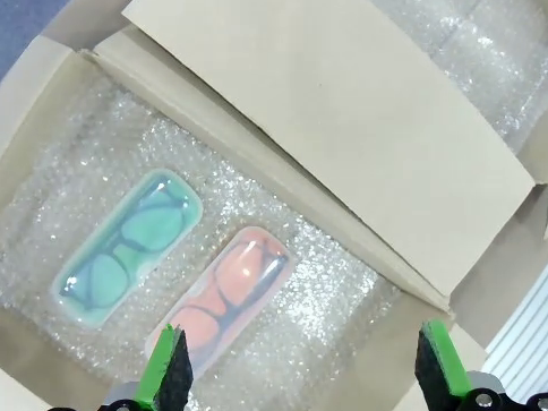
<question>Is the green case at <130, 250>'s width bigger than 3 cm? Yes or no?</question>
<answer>Yes</answer>
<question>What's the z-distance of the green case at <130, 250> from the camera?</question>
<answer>35.8 cm</answer>
